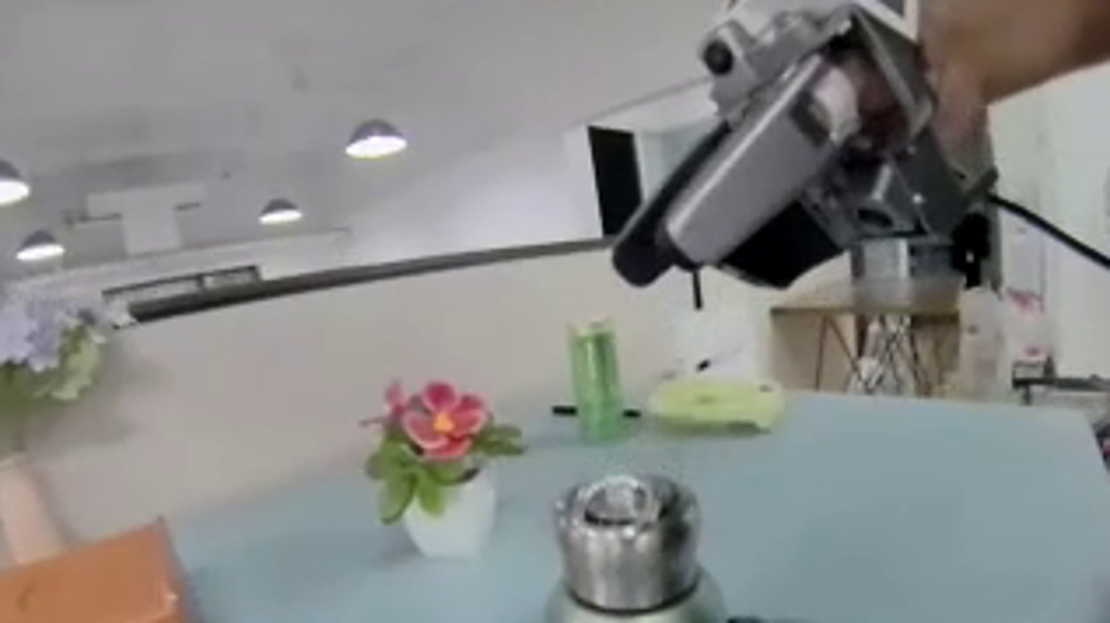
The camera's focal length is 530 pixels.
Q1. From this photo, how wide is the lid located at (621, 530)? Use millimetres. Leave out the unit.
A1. 46

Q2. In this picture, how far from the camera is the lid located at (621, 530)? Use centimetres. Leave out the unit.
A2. 16.6

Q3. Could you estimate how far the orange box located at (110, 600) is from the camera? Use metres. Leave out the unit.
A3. 0.258

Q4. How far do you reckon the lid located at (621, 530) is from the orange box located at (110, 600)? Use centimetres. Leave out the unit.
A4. 29.9

